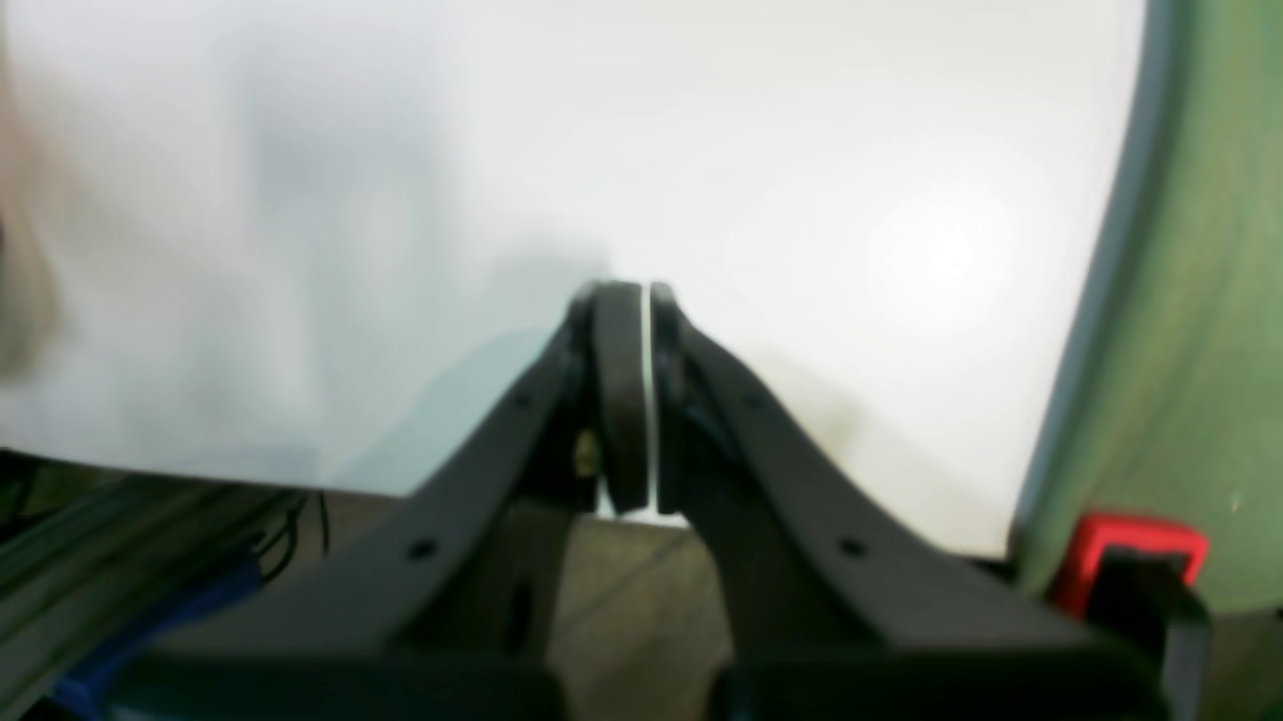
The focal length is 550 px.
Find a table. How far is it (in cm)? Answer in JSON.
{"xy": [801, 149], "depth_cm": 12.4}
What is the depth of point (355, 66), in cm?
13.0
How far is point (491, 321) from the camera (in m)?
0.14
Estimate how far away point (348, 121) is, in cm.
13.4
